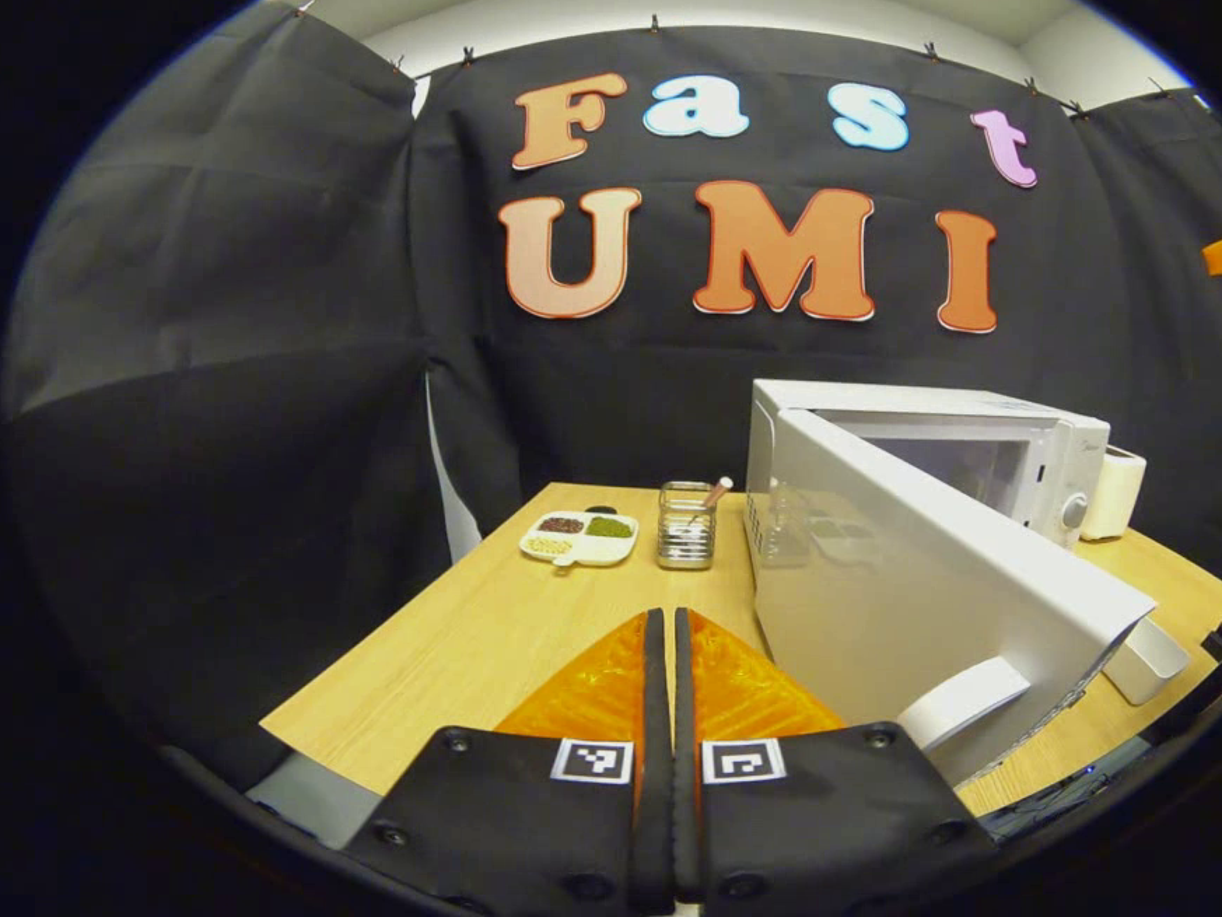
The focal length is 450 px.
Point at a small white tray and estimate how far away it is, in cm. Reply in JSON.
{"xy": [566, 548], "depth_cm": 57.3}
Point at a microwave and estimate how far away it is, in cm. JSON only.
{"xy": [988, 473], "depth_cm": 45.3}
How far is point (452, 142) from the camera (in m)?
0.852
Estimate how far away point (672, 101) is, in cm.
76.4
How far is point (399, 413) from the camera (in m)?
0.873
